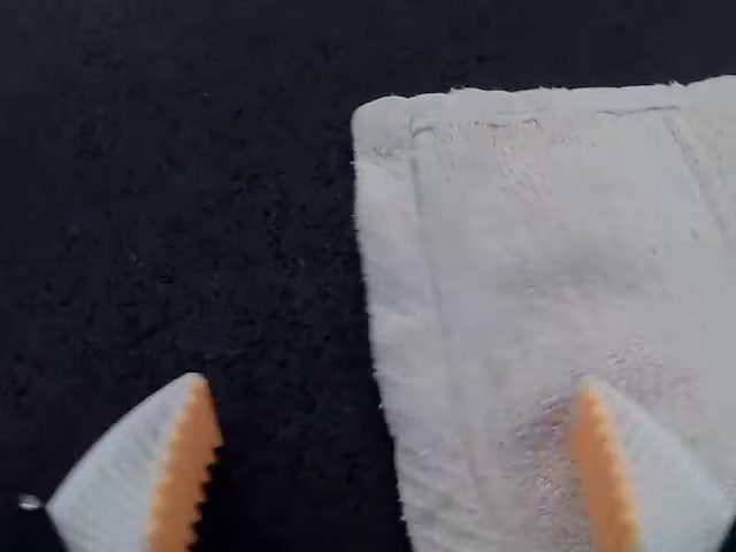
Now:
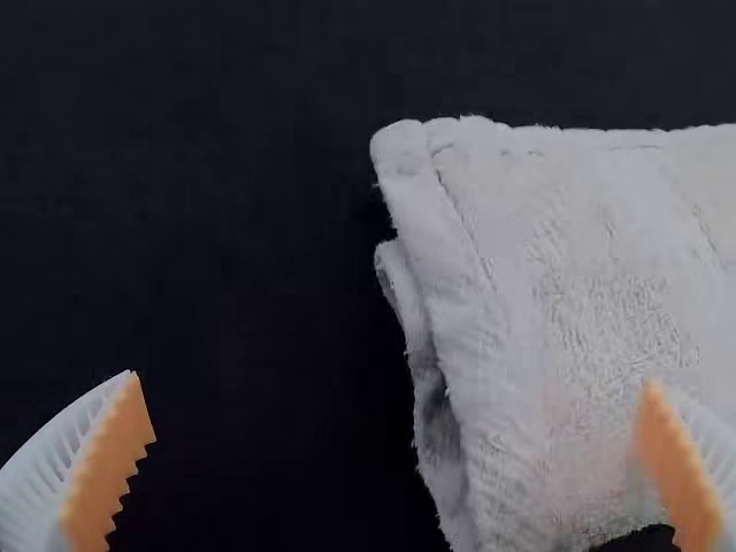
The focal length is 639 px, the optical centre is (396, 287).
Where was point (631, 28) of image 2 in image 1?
out of view
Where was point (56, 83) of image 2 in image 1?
out of view
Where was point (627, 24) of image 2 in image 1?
out of view
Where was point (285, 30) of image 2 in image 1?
out of view
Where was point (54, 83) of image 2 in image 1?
out of view
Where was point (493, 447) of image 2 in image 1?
moved
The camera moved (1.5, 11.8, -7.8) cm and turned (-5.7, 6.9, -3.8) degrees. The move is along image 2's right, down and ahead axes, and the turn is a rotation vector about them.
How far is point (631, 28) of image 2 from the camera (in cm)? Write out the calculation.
In image 1: out of view, so can't triangulate
Estimated depth ≈ 20.4 cm
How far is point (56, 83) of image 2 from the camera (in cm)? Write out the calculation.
In image 1: out of view, so can't triangulate
Estimated depth ≈ 16.1 cm
